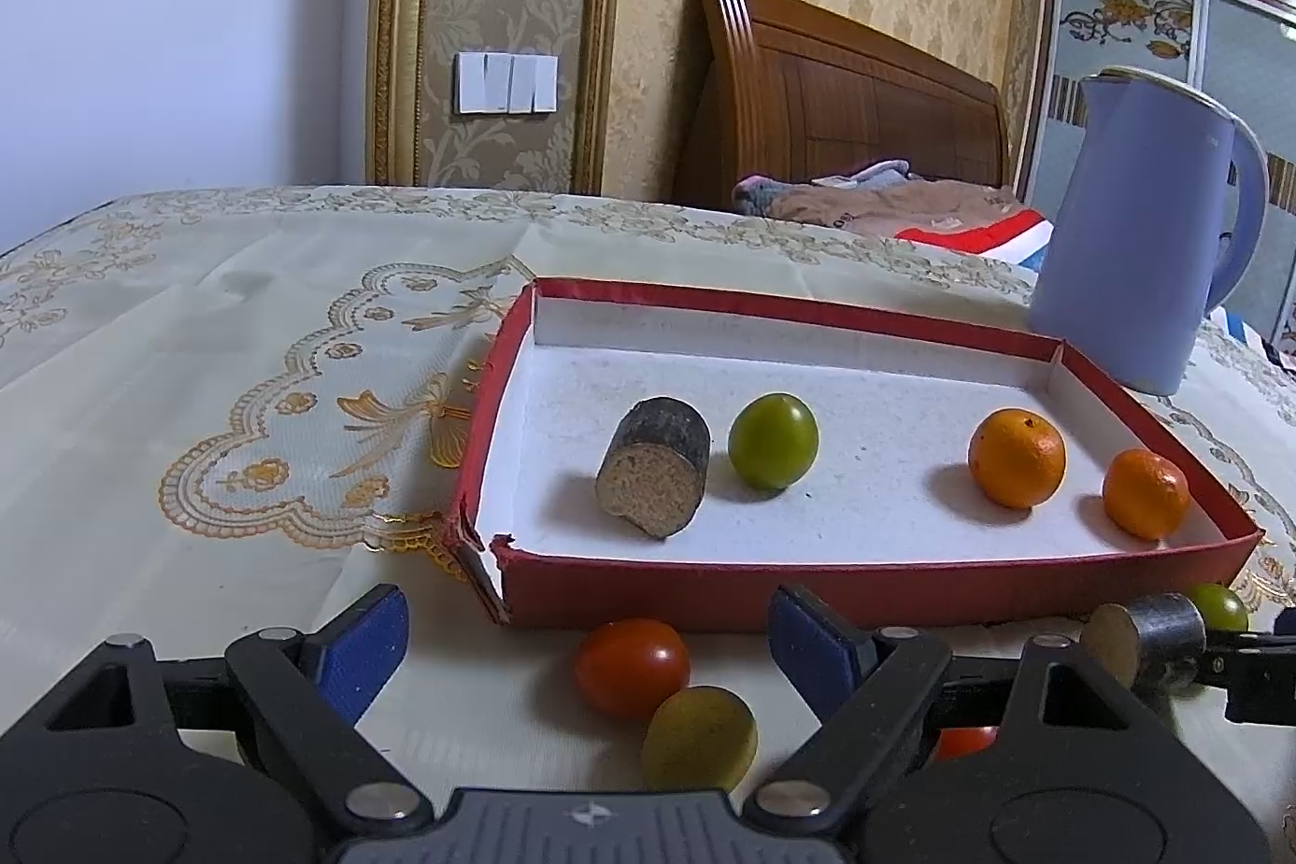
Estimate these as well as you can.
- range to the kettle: 38.0 cm.
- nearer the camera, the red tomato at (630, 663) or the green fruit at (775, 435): The red tomato.
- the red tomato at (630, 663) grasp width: 2.7 cm.
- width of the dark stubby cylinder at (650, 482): 3.2 cm.
